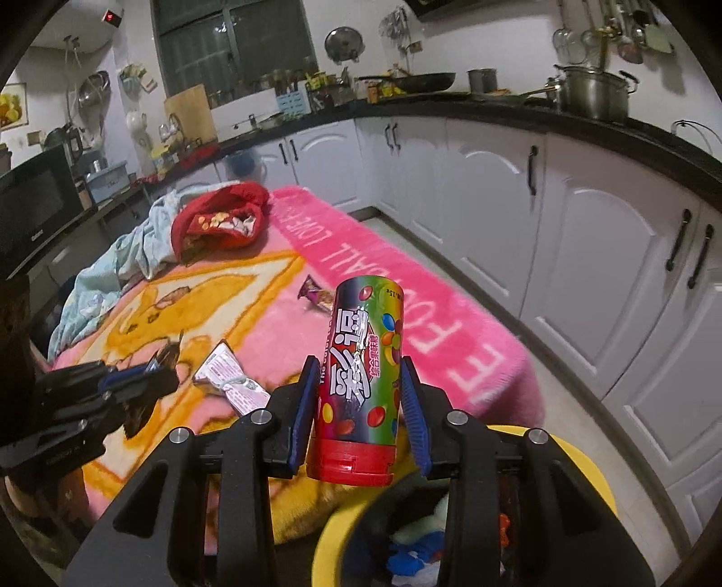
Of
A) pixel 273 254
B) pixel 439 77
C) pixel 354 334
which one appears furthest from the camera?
pixel 439 77

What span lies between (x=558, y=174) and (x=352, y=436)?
26.21 inches

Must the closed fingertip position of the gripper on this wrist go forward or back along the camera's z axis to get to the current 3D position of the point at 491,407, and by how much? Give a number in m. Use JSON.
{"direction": "forward", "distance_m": 0.086}

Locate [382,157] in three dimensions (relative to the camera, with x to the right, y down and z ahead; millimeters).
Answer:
(122, -711, 1293)

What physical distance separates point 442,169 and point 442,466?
100.7 cm

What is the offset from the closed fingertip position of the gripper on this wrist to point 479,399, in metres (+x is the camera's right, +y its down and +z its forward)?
(0.100, 0.050, 0.075)

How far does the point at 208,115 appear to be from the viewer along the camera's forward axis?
142.9 cm

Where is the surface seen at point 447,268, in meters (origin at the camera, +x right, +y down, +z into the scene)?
(0.390, -0.122, 1.174)

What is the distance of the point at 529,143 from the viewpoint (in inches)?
19.46

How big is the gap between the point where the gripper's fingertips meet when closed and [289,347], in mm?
170

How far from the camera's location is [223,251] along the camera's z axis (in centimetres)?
50.8

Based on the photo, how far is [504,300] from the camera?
0.853 m

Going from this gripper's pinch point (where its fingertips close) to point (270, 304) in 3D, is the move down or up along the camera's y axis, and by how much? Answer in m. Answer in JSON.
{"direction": "up", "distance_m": 0.026}

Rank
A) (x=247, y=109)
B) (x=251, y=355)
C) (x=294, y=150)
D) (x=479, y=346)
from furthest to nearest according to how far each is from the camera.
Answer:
(x=247, y=109) → (x=294, y=150) → (x=251, y=355) → (x=479, y=346)

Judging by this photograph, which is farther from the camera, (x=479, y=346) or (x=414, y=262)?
(x=414, y=262)

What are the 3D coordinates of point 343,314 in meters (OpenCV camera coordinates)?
(-0.006, 0.008, 0.119)

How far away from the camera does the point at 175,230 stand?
468mm

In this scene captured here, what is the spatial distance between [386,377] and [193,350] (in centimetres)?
29.8

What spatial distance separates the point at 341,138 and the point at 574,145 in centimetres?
130.7

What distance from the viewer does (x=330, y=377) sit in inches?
4.14

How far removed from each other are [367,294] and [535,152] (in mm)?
645

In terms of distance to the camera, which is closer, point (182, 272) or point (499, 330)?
point (499, 330)

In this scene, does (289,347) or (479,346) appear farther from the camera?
(289,347)

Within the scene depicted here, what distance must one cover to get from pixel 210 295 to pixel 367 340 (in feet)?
1.205

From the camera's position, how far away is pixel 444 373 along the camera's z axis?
224mm

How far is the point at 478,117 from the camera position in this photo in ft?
1.953

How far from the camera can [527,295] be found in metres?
0.727
